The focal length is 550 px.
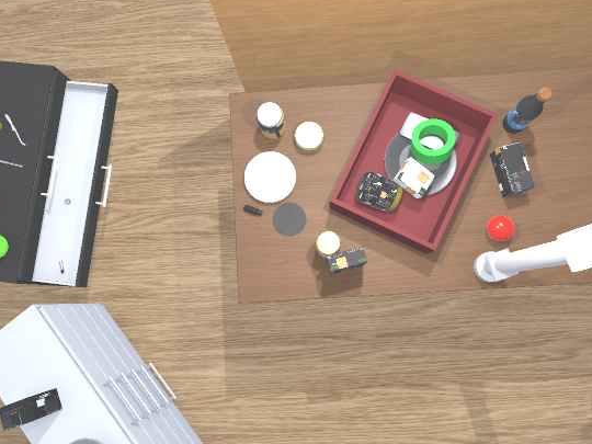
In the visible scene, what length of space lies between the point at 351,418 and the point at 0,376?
1228 mm

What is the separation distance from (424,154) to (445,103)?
0.166 meters

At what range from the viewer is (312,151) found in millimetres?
1570

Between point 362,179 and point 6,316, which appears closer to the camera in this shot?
point 362,179

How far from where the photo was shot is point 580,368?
2060 mm

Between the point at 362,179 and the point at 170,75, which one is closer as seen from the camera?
the point at 362,179

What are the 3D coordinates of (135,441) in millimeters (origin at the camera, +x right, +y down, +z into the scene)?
(-486, 664, 1639)

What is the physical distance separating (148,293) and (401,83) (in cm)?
130.4

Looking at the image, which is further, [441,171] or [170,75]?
[170,75]

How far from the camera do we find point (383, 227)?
1.433m

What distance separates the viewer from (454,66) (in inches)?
77.11

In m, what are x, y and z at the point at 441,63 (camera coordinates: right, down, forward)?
(0.510, -0.558, 1.924)

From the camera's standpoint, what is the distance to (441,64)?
6.344 ft

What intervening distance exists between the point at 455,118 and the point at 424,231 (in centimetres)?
33.7

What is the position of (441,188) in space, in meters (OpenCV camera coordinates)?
(0.405, -0.095, 1.521)

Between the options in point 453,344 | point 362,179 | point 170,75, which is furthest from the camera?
point 170,75

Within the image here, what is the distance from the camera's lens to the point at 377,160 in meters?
1.560

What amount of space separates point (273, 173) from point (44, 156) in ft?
2.854

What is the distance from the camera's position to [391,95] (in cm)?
158.4

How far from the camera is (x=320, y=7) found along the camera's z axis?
151.6 centimetres

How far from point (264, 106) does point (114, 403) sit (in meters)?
1.020

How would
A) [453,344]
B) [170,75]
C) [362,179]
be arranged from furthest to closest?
[170,75] > [453,344] > [362,179]

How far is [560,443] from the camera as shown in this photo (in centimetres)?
202.6
